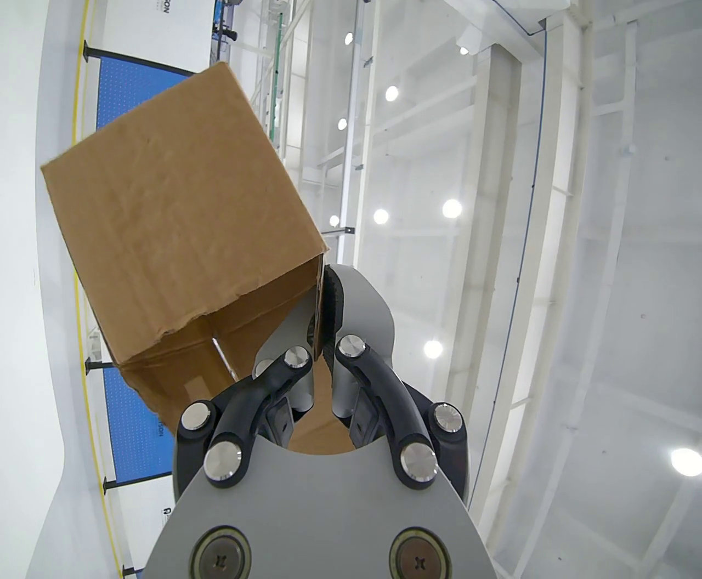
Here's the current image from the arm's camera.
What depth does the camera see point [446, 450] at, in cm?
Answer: Its depth is about 6.3 cm.
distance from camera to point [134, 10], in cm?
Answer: I'd say 177.6 cm.
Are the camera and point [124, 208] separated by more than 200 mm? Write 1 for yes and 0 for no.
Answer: 0
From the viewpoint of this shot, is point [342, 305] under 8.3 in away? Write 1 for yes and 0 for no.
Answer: 1
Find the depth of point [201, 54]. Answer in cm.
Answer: Its depth is about 207.1 cm.
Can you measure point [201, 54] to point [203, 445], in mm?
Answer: I'd say 2983 mm.
